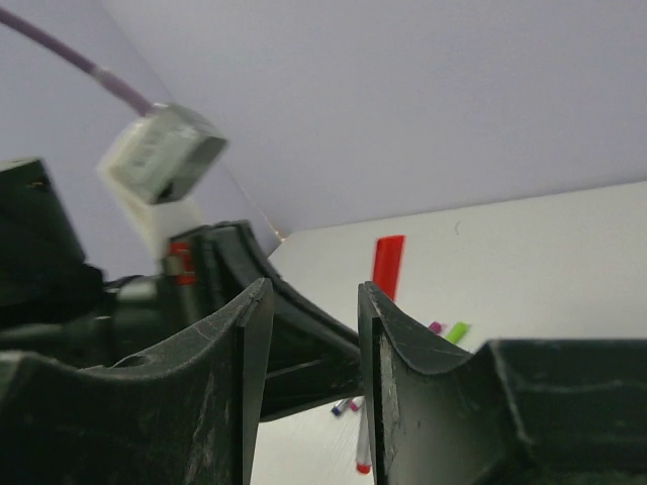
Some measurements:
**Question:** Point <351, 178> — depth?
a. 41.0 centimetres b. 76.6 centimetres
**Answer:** b

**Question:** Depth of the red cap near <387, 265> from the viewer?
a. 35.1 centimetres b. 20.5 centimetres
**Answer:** b

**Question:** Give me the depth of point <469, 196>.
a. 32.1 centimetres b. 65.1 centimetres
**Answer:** b

